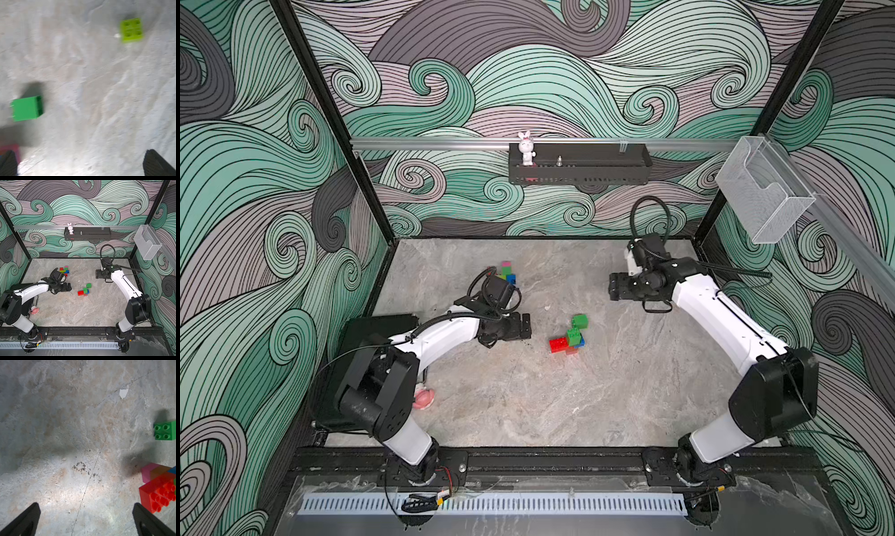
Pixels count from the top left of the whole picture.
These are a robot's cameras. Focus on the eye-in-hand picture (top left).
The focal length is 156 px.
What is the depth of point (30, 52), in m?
0.280
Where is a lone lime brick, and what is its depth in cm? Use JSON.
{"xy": [131, 30], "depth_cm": 25.0}
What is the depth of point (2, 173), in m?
0.083
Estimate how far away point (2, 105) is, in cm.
27.9
